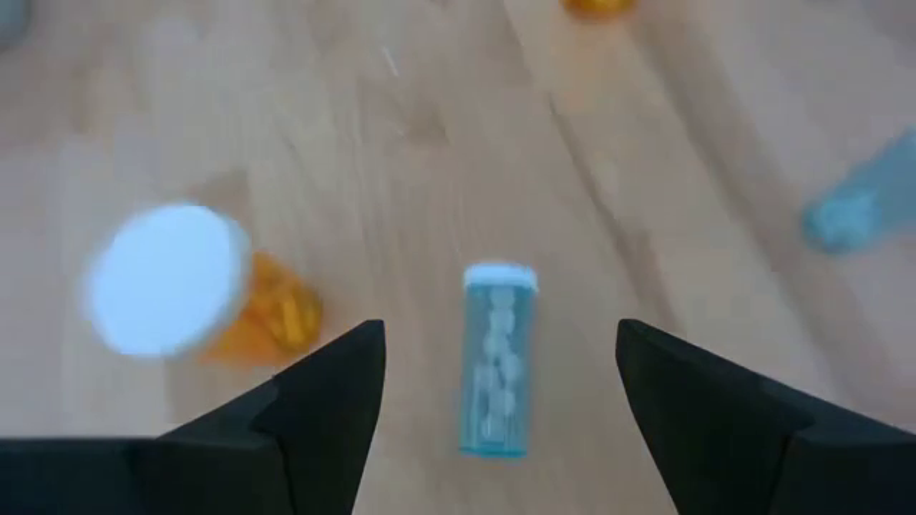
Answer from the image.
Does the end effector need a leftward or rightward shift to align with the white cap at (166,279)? left
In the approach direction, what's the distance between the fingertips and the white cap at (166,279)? 0.021 meters
